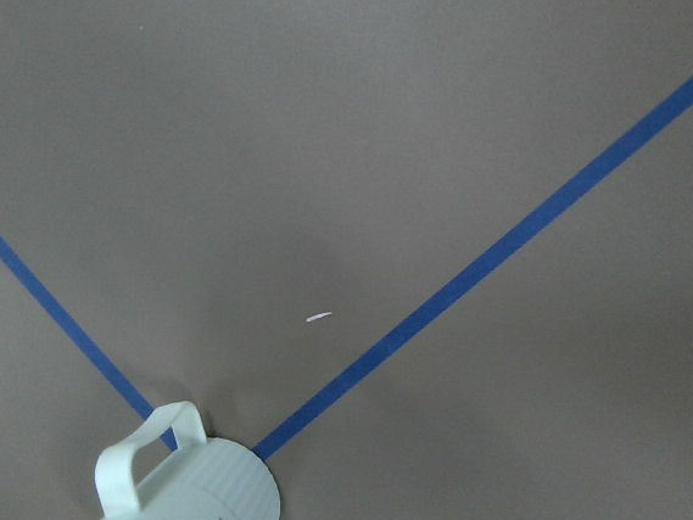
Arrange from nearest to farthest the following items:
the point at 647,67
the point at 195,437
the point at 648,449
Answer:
1. the point at 647,67
2. the point at 648,449
3. the point at 195,437

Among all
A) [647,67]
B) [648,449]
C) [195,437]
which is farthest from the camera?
[195,437]

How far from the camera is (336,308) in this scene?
30.8 centimetres

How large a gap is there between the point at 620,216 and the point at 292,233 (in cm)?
16.5

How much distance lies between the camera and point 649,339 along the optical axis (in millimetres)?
282

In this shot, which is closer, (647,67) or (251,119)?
(647,67)

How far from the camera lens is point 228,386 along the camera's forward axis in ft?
1.067

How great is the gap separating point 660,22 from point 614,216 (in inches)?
3.59

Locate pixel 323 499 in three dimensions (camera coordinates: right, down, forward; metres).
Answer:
(-0.013, 0.137, 0.324)

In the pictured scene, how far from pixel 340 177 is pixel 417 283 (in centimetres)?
6.9

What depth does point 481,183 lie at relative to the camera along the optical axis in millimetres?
285

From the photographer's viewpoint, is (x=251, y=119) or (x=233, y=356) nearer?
(x=251, y=119)

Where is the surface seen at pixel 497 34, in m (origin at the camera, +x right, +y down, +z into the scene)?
(0.073, -0.110, 0.274)

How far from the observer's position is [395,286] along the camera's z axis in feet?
0.985

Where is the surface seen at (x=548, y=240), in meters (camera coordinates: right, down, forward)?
(0.101, -0.010, 0.284)

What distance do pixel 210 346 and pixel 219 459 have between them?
0.203ft

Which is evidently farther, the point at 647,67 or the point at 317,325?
the point at 317,325

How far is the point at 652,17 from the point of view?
0.859ft

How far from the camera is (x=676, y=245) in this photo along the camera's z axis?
10.78 inches

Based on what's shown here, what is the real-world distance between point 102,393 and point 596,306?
0.284 metres

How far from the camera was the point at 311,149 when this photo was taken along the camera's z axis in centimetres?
29.8

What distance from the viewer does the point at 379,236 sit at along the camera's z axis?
298 millimetres

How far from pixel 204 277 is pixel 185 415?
7.8 cm
